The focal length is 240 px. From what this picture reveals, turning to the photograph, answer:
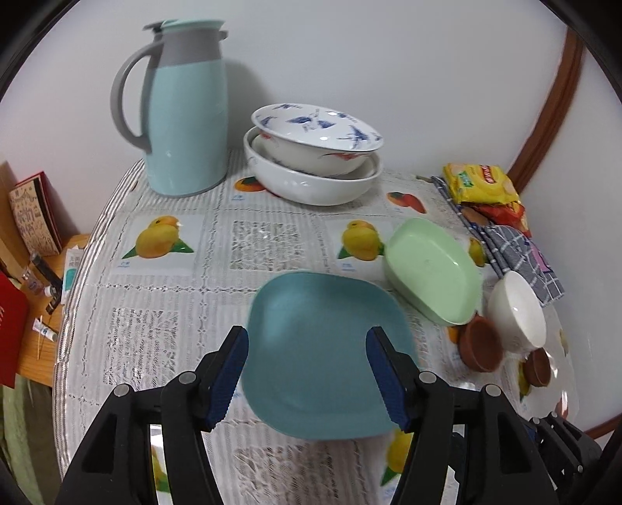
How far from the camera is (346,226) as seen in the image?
297 mm

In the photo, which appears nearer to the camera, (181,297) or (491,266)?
(181,297)

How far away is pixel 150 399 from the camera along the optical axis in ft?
0.20

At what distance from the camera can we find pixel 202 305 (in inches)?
7.97

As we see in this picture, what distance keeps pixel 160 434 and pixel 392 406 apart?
17.7 centimetres

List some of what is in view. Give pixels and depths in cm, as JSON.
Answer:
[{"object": "worktop", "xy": [156, 272], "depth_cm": 20.9}, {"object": "stacked white bowls", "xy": [315, 155], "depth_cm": 24.3}, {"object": "thermos jug", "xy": [183, 113], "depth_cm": 19.7}]

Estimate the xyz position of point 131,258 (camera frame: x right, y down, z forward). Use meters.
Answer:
(-0.192, -0.013, 0.210)

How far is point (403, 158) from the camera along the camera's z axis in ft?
1.49

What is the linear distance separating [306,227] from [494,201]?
0.43 m

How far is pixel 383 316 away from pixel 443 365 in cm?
9.8

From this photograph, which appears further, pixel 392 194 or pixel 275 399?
pixel 392 194

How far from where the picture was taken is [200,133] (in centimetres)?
23.1

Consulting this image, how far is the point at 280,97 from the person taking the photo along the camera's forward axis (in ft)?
1.04

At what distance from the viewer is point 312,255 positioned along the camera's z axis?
0.853 ft

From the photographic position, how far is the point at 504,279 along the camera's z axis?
23.6 cm

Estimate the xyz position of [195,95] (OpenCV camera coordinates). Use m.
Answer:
(-0.123, -0.193, 0.189)

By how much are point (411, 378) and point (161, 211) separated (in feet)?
1.02

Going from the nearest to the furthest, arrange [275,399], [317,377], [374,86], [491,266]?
[275,399]
[317,377]
[374,86]
[491,266]
